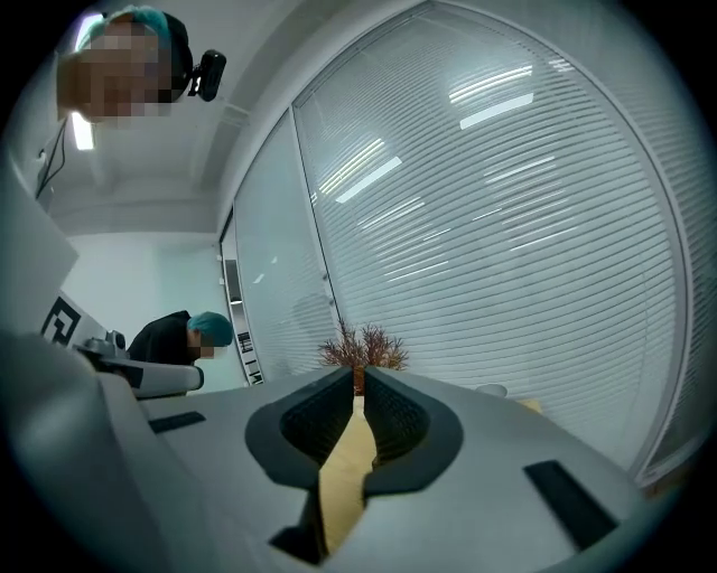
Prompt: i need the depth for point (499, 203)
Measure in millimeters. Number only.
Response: 298

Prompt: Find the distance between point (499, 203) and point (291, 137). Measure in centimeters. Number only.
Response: 105.5

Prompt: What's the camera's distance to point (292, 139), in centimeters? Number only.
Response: 73.0

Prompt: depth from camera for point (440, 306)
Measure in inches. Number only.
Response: 16.1

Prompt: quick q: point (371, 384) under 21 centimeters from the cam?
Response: Yes.

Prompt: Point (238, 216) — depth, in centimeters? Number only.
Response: 131.5

